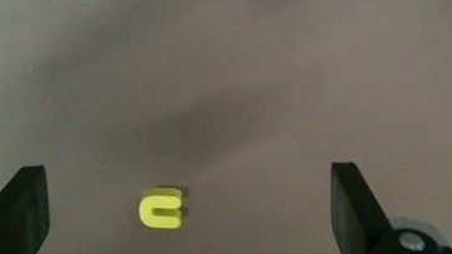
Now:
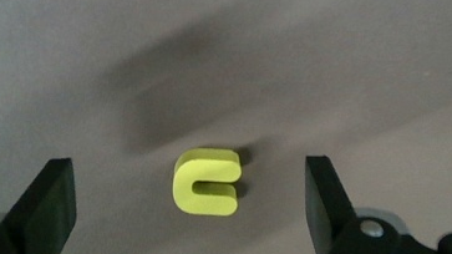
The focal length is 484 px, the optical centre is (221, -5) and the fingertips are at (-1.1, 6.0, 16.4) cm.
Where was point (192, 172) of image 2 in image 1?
[152, 203]
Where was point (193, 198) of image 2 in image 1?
[152, 217]
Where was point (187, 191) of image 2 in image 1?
[148, 212]
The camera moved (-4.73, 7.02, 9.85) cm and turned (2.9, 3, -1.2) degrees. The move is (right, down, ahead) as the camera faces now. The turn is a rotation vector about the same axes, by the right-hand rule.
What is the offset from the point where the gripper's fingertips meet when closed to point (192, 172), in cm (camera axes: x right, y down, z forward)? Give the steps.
In image 1: (152, 203)
Lens distortion: small
Without the rotation = (152, 203) rotated by (-2.9, -3, 1.2) degrees = (119, 233)
Shift in x = 119 - 192 = -73 px
Pixels from centre = 119 - 221 = -102 px
Depth = (focal length · move right - pixels from centre · move ahead) / shift = (484 · (-4.73) - (-102) · 9.85) / (-73) = (-2289.32 - (-1004.7)) / (-73) = -1284.62 / (-73) = 17.6 cm
Right of the camera = (x - centre x) · depth / focal length = (192 - 221) · 17.6 / 484 = -1.1 cm
Down from the camera = (y - centre y) · depth / focal length = (172 - (-5)) · 17.6 / 484 = 6.4 cm
From the fingertips = (right, down, depth) - fingertips = (-1.1, 6.4, 17.6) - (-1.1, 6.0, 16.4) = (0.0, 0.4, 1.2) cm
If I closed now, would that point be between the fingertips? maybe
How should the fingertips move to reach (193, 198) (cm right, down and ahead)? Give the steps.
In image 1: (152, 217)
Lens distortion: small
Without the rotation = (152, 217) rotated by (-2.9, -3, 1.2) degrees = (119, 248)
Shift in x = 119 - 193 = -74 px
Pixels from centre = 119 - 221 = -102 px
Depth = (focal length · move right - pixels from centre · move ahead) / shift = (484 · (-4.73) - (-102) · 9.85) / (-74) = (-2289.32 - (-1004.7)) / (-74) = -1284.62 / (-74) = 17.4 cm
Right of the camera = (x - centre x) · depth / focal length = (193 - 221) · 17.4 / 484 = -1.0 cm
Down from the camera = (y - centre y) · depth / focal length = (198 - (-5)) · 17.4 / 484 = 7.3 cm
From the fingertips = (right, down, depth) - fingertips = (-1.0, 7.3, 17.4) - (-1.1, 6.0, 16.4) = (0.1, 1.3, 1.0) cm
If I closed now, would that point be between the fingertips? maybe
